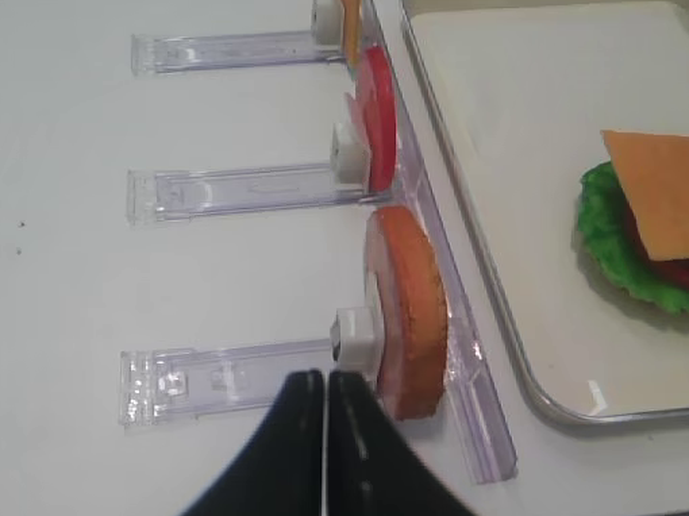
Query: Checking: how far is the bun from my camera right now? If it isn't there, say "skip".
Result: 26.1cm
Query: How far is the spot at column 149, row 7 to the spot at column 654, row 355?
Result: 45.4cm
